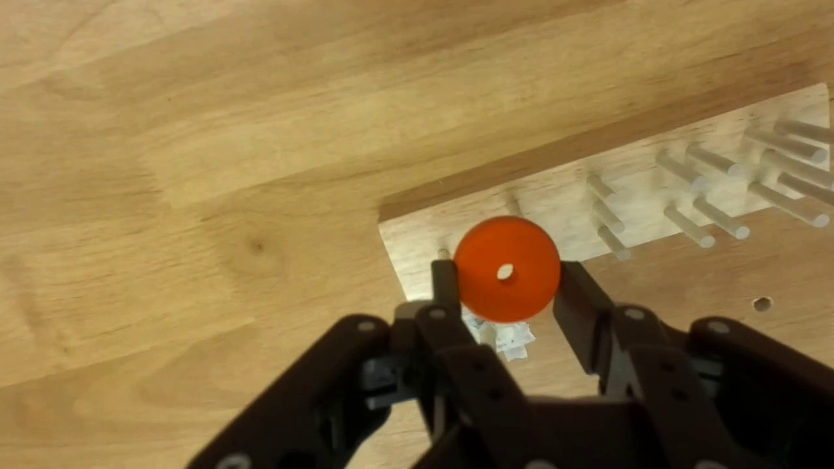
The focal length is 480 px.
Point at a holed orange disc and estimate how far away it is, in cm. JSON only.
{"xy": [508, 264], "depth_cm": 16.5}
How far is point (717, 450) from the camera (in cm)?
7.3
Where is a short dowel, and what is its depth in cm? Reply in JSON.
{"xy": [725, 222], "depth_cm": 22.4}
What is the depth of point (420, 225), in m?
0.242
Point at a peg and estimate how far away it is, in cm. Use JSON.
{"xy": [685, 223], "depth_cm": 23.3}
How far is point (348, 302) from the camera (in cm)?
27.3
